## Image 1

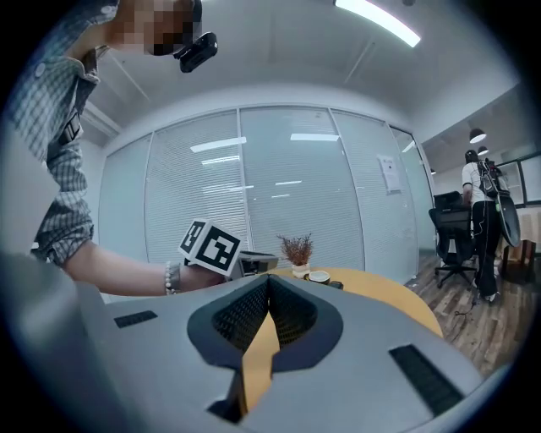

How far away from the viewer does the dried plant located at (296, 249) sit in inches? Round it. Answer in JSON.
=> {"answer_in": 27}
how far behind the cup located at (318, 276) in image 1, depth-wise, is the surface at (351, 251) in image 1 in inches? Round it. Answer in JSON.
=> {"answer_in": 21}
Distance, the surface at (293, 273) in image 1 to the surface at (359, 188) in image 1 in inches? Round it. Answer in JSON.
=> {"answer_in": 42}
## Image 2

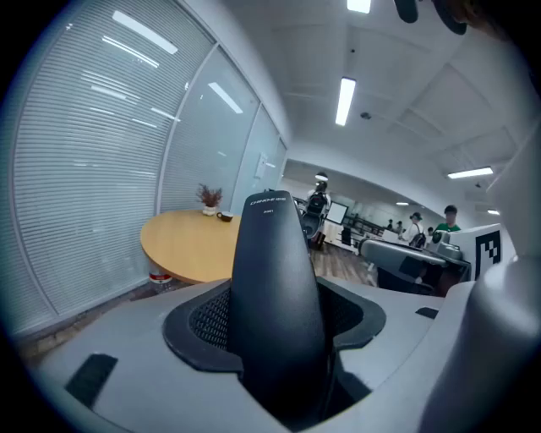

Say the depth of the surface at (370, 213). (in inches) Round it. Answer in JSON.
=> {"answer_in": 144}
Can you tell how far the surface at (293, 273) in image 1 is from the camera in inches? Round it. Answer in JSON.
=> {"answer_in": 28}
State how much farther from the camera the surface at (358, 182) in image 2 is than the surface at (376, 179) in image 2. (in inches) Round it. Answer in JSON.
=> {"answer_in": 36}
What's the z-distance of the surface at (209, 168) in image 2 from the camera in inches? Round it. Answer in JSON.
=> {"answer_in": 50}
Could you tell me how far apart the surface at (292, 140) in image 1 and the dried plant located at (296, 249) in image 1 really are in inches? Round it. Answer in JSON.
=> {"answer_in": 40}
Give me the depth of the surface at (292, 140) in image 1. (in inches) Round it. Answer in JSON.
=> {"answer_in": 45}
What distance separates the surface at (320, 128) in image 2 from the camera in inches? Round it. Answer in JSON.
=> {"answer_in": 120}
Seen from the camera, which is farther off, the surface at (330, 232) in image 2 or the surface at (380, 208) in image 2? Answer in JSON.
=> {"answer": "surface at (380, 208) in image 2"}
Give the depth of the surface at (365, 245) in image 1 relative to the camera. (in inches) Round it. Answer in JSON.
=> {"answer_in": 42}
